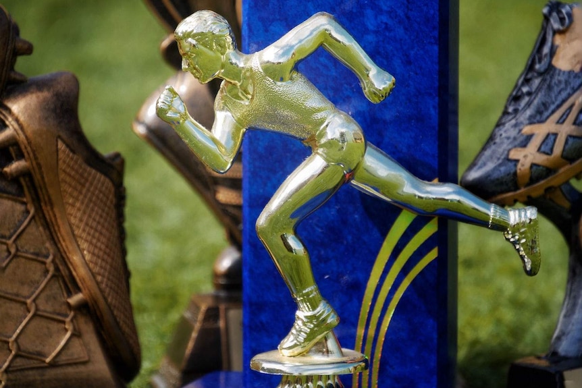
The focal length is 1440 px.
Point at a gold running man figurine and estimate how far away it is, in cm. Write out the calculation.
Position in the image: (329, 143)
Edge pixels: (175, 30), (535, 272)
Span in the image = sqrt((535 - 175)^2 + (272 - 30)^2) = 434 px
Actual span ≈ 13.0 cm
Distance from the camera = focal length * actual span / span in the image = 1440 * 13.0 / 434 = 43.1 cm
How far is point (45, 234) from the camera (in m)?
0.501
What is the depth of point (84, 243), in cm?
50.4
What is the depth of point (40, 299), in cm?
49.7
